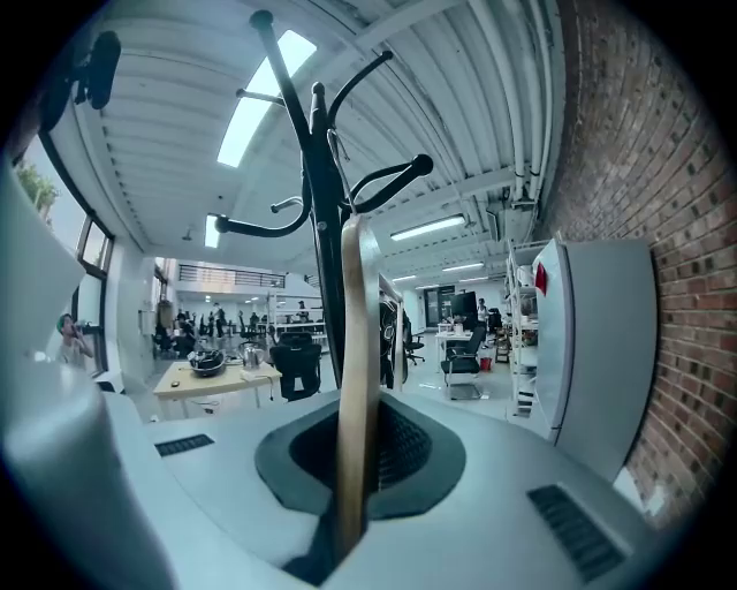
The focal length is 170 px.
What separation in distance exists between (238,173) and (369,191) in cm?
163.4

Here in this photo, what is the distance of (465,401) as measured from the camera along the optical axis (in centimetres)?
195.2

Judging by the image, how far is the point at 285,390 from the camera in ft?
5.040

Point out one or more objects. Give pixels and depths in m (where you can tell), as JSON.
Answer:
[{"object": "rack", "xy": [327, 231], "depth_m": 0.179}, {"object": "hanger", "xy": [354, 347]}]

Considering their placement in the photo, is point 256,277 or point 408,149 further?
point 256,277

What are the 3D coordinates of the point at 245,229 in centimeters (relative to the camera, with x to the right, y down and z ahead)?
(-14.6, -7.8, 17.2)

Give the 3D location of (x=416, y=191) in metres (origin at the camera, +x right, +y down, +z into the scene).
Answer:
(0.655, -1.472, 2.193)

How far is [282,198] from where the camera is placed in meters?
2.093

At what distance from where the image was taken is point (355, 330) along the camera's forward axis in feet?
0.290

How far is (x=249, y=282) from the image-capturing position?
12.413 ft

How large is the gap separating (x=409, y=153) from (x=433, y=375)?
347.5 cm

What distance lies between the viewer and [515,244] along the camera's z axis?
1686 mm

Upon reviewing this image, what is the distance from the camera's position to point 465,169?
5.664 ft

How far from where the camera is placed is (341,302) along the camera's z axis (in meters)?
0.176

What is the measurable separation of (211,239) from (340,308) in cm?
322.9

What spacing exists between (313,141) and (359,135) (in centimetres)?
171.0

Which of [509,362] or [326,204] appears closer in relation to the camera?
[326,204]

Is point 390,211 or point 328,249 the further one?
point 390,211
